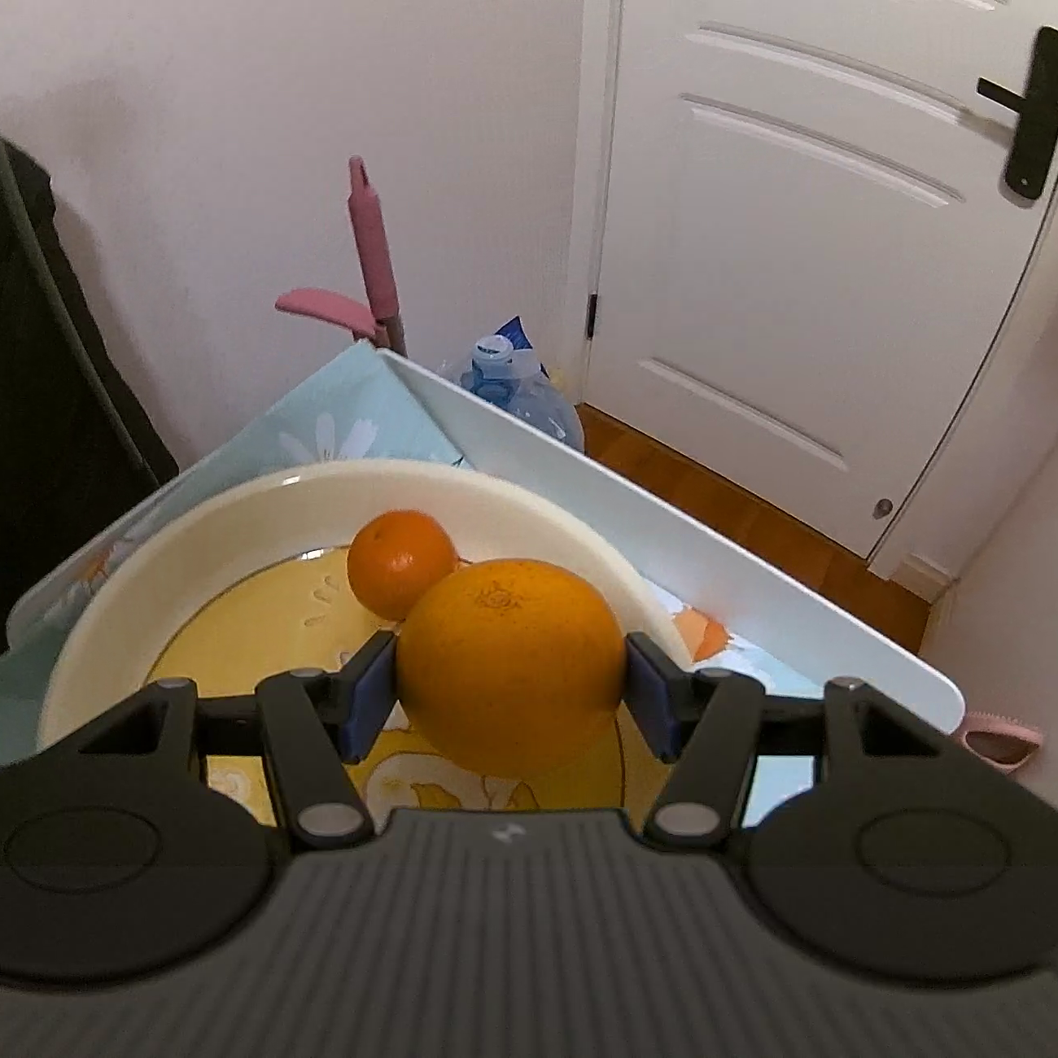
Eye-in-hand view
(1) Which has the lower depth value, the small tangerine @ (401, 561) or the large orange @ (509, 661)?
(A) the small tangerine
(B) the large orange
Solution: B
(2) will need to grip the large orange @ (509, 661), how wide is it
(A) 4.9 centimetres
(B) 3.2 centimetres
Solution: A
